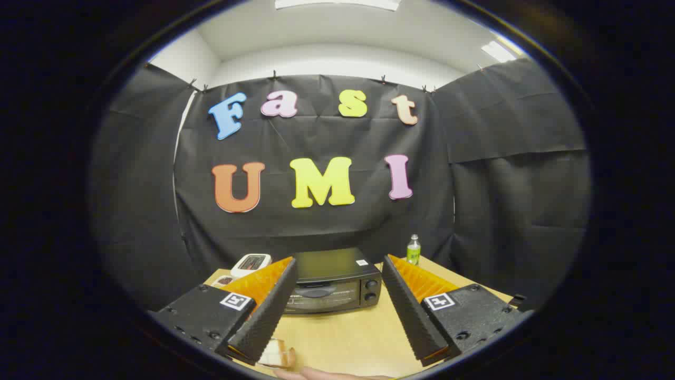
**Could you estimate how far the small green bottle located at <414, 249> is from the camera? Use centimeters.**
about 63.0 cm

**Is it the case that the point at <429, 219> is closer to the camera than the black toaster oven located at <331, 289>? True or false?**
false

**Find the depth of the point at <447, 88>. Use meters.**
about 0.852 m

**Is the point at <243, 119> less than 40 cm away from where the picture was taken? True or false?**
false

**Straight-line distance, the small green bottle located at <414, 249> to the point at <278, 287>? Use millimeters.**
about 672 mm

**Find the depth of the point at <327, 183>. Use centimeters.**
about 89.3 cm

